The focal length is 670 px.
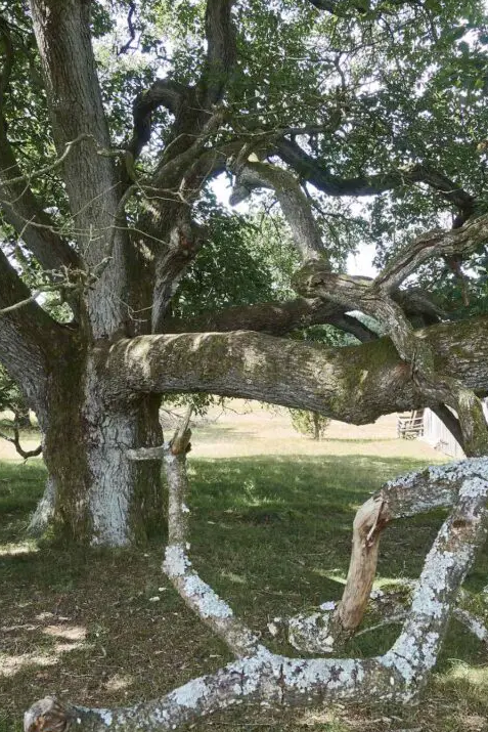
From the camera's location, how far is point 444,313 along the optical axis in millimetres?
8416

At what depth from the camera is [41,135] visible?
11.9m

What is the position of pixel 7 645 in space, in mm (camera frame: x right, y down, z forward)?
(-2127, 2515, 6283)

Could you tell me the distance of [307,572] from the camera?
8390 millimetres

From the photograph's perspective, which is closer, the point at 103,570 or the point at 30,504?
the point at 103,570

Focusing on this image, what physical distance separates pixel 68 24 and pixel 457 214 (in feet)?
18.8

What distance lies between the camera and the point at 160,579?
312 inches

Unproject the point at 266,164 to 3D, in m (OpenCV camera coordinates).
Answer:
(0.29, -2.55, 8.31)

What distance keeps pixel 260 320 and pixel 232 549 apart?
3184 millimetres

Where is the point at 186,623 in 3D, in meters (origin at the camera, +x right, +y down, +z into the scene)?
(-0.56, 2.56, 6.81)

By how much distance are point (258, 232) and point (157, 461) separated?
4566 millimetres

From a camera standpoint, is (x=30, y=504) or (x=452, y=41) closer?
(x=452, y=41)

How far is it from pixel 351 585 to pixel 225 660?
3.37 meters

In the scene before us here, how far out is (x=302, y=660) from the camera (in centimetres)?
275

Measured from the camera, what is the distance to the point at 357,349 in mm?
6605

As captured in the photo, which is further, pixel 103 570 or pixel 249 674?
pixel 103 570

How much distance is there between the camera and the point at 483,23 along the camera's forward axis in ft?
19.5

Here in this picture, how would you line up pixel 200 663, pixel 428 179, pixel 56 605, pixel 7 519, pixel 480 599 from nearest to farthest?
1. pixel 480 599
2. pixel 200 663
3. pixel 56 605
4. pixel 428 179
5. pixel 7 519

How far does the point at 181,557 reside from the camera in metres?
3.70

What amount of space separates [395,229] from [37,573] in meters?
7.39

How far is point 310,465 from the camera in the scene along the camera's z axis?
1998cm

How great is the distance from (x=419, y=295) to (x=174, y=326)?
3.68m

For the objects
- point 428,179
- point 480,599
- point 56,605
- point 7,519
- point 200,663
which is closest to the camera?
point 480,599
